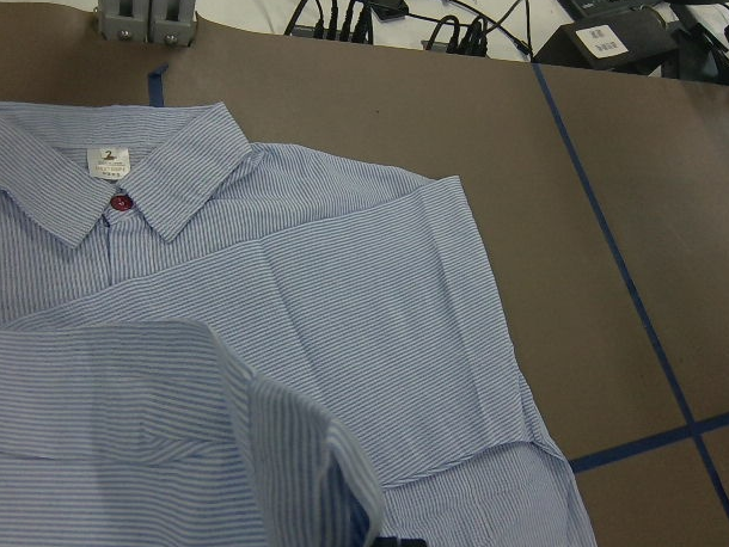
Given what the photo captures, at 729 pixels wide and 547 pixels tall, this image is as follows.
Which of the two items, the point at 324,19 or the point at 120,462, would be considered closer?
the point at 120,462

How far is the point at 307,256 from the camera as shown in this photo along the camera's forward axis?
402 millimetres

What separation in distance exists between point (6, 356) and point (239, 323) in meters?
0.130

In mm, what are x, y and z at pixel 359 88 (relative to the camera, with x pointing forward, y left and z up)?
(494, 5, 164)

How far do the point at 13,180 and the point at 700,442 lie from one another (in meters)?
0.554

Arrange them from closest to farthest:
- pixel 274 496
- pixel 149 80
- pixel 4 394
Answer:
pixel 274 496 < pixel 4 394 < pixel 149 80

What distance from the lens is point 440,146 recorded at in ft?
1.647

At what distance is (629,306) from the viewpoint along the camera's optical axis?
0.506 m

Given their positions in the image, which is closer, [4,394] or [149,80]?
[4,394]

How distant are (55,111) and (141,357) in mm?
187

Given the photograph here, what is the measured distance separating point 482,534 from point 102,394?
249mm

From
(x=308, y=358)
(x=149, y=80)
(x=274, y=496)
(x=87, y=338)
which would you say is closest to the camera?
(x=274, y=496)

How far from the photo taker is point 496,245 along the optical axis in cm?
47.7

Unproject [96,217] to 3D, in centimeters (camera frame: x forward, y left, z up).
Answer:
(35.3, 17.1, 3.5)

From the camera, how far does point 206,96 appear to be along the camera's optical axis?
428mm

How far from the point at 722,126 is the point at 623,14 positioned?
0.756 ft

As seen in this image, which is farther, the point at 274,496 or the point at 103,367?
the point at 103,367

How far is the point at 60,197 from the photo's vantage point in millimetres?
350

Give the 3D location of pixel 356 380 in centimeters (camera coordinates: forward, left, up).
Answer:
(37.3, 0.5, -7.2)

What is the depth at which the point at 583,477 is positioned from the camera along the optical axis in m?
0.410

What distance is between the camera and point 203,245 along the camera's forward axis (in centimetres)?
37.6

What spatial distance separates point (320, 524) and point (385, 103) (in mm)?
404

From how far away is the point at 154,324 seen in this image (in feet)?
1.079
